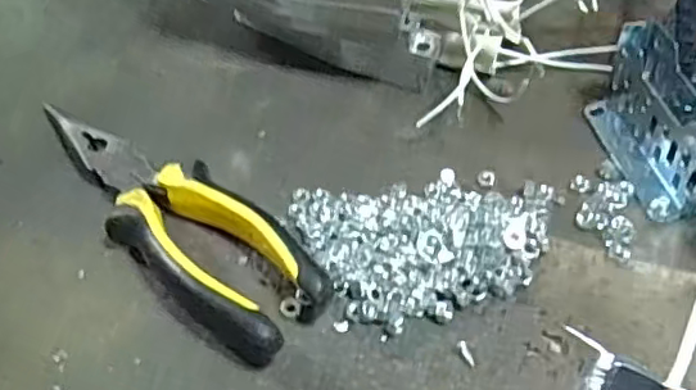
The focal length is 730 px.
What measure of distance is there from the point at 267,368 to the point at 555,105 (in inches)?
7.48

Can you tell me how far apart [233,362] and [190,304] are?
2.9 cm

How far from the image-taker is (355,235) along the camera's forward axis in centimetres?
30.5

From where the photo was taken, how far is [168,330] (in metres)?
0.294

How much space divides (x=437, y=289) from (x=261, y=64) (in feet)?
0.582

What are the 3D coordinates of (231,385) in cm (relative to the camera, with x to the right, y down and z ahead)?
(-4.4, 7.2, 27.5)

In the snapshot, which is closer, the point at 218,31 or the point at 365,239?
the point at 365,239

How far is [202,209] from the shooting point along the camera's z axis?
0.312 metres

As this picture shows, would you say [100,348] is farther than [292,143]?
No

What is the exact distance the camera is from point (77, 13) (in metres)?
0.434

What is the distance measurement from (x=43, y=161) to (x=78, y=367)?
4.77 inches

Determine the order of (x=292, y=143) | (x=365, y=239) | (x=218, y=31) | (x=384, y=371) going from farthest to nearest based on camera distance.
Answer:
(x=218, y=31) → (x=292, y=143) → (x=365, y=239) → (x=384, y=371)

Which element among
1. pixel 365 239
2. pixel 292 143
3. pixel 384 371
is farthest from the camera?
pixel 292 143

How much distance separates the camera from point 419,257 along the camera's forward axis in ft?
0.955

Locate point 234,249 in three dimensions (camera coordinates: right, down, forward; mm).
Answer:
(-49, 23, 315)

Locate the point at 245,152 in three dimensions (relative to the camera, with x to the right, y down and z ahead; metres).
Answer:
(-0.049, -0.021, 0.351)

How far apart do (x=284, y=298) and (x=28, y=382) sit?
0.340ft

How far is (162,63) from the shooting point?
40.2 cm

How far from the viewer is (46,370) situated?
0.286 metres

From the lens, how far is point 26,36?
42.4 centimetres

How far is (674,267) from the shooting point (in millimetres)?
289

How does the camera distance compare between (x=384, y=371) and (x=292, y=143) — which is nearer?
(x=384, y=371)
